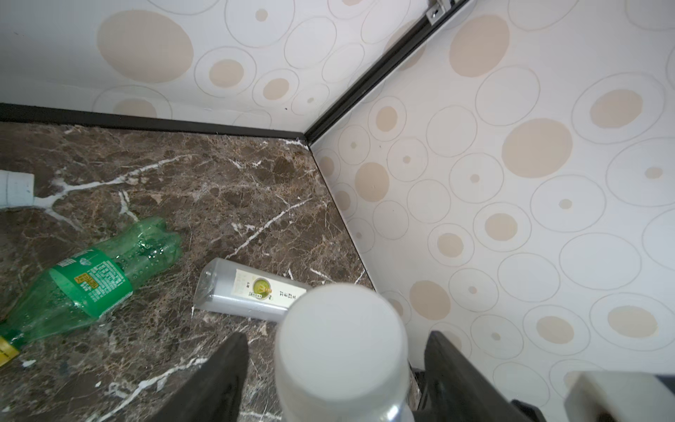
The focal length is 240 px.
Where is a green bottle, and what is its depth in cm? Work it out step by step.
Location: (92, 280)
Opposite edges: (68, 258), (98, 317)
Size in pixels = √((98 − 68)² + (317 − 258)²) = 66 px
True size ≈ 5.9 cm
Distance = focal length × true size ÷ size in pixels = 240 × 5.9 ÷ 66 = 21.5 cm
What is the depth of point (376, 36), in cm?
49.0
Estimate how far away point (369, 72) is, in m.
0.584
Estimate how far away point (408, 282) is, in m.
0.652
